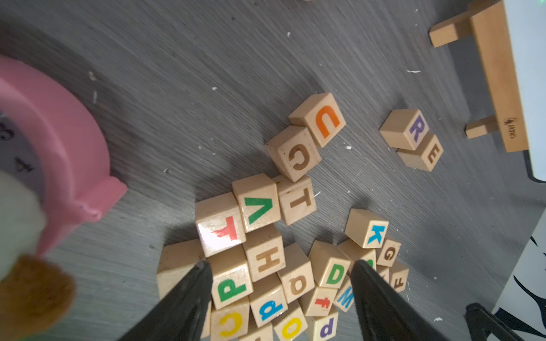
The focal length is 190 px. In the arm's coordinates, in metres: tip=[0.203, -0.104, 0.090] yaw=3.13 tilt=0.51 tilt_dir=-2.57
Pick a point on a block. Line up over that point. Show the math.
Block: pixel (293, 151)
Spot straight below the gripper: (249, 226)
Error right in the image ≈ 0.034 m
Error up in the image ≈ 0.049 m
Image right, in the arm's axes = (cos(yaw), sin(yaw)) = (cos(3.13), sin(3.13)) = (-1.000, 0.012)
Image up, in the arm's axes = (-sin(yaw), cos(yaw)) = (-0.012, -1.000)
Move = error right · image right + error up · image up = 0.034 · (-1.000, 0.012) + 0.049 · (-0.012, -1.000) = (-0.035, -0.049) m
Target = tip + move = (0.203, -0.104) + (-0.035, -0.049) = (0.168, -0.153) m
Distance to move = √((-0.035)² + (-0.049)²) = 0.060 m
Already lined up (within 0.02 m)? 0.060 ≥ 0.02, so no
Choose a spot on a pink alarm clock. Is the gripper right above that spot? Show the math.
Pink alarm clock: pixel (54, 151)
Spot straight below the gripper: (249, 226)
Error right in the image ≈ -0.088 m
Error up in the image ≈ 0.057 m
Image right, in the arm's axes = (cos(yaw), sin(yaw)) = (cos(3.13), sin(3.13)) = (-1.000, 0.012)
Image up, in the arm's axes = (-sin(yaw), cos(yaw)) = (-0.012, -1.000)
Move = error right · image right + error up · image up = -0.088 · (-1.000, 0.012) + 0.057 · (-0.012, -1.000) = (0.087, -0.058) m
Target = tip + move = (0.203, -0.104) + (0.087, -0.058) = (0.290, -0.162) m
Distance to move = √(0.087² + (-0.058)²) = 0.105 m
Lined up (within 0.02 m)? 0.105 ≥ 0.02, so no
